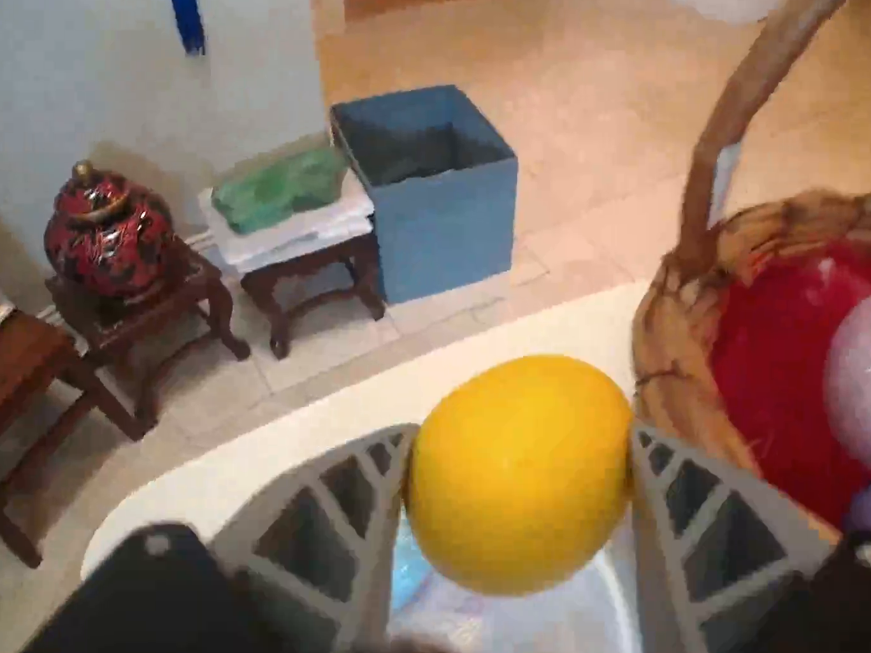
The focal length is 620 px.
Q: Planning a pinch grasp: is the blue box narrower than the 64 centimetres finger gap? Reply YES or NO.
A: YES
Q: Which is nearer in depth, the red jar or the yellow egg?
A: the yellow egg
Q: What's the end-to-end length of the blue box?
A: 51.9 centimetres
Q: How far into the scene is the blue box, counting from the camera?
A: 127.9 centimetres
